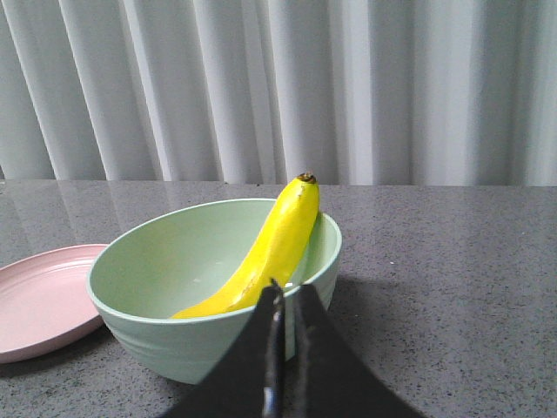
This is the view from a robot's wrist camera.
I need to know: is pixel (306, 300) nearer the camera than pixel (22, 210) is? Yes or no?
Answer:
Yes
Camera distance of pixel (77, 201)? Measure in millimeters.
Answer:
813 mm
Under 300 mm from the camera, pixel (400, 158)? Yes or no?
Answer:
No
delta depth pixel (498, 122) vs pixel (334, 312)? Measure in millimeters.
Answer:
235 mm
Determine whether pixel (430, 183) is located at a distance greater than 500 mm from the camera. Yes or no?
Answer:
Yes
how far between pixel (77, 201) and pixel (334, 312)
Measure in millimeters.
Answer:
609 mm
